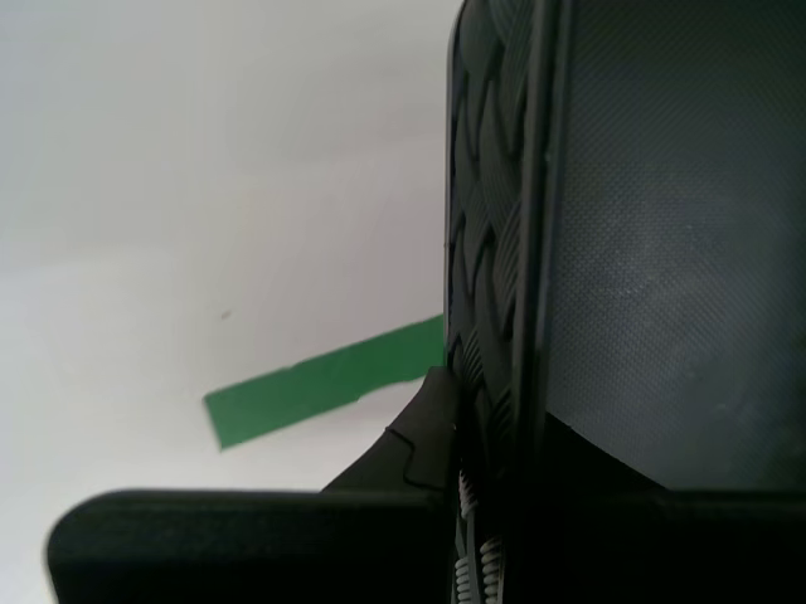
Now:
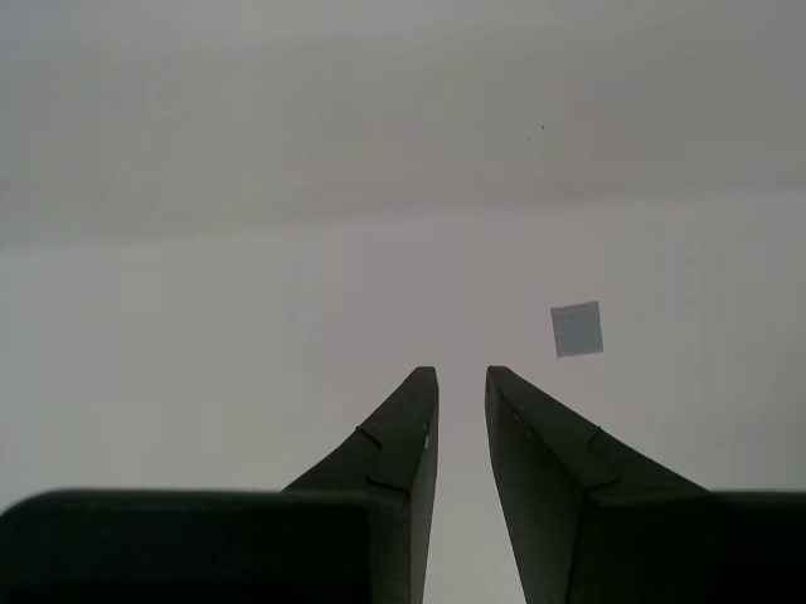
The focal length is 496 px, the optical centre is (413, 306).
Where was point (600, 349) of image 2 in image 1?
out of view
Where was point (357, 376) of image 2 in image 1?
out of view
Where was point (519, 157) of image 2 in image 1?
out of view
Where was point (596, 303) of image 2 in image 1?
out of view
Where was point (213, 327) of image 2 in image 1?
out of view
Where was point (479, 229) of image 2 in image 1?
out of view
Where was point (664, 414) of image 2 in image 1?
[45, 152]
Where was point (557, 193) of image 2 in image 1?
out of view
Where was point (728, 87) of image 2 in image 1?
out of view
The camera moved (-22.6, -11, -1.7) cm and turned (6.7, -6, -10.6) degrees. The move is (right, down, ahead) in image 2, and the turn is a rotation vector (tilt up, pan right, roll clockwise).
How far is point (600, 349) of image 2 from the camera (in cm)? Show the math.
Same point in image 1: out of view, so can't triangulate
Depth ≈ 22.9 cm
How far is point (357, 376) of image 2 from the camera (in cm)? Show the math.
Same point in image 1: out of view, so can't triangulate
Depth ≈ 22.2 cm
